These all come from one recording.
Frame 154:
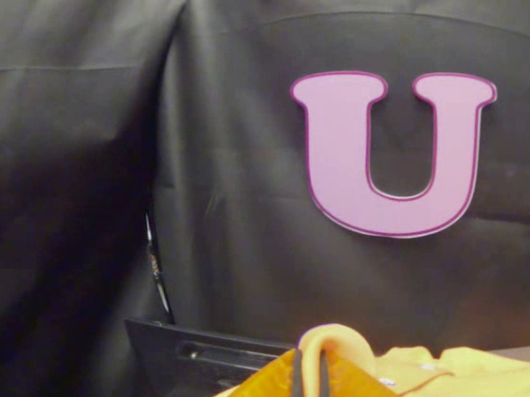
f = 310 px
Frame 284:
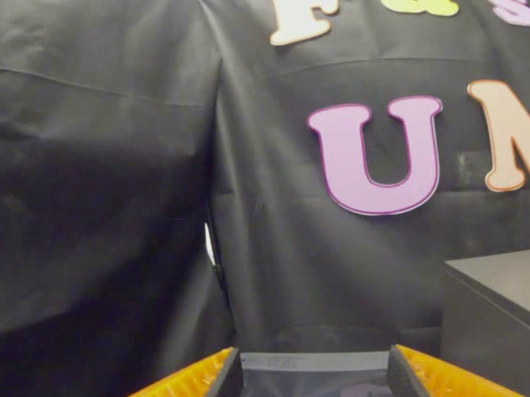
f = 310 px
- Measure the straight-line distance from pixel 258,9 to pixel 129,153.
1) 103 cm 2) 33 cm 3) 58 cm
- 3
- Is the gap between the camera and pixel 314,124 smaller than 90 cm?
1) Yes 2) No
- 1
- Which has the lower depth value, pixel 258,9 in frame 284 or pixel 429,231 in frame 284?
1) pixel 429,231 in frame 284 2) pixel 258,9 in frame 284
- 1
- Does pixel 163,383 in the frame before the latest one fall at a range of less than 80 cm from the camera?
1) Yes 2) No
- 1
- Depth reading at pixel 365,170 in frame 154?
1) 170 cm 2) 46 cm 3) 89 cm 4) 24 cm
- 2
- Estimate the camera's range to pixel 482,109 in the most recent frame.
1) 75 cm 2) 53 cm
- 2
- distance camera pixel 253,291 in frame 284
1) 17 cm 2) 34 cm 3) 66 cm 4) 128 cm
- 3
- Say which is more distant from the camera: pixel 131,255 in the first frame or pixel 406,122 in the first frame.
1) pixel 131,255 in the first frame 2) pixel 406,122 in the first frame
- 1
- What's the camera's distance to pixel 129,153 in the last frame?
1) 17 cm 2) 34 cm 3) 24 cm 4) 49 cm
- 4
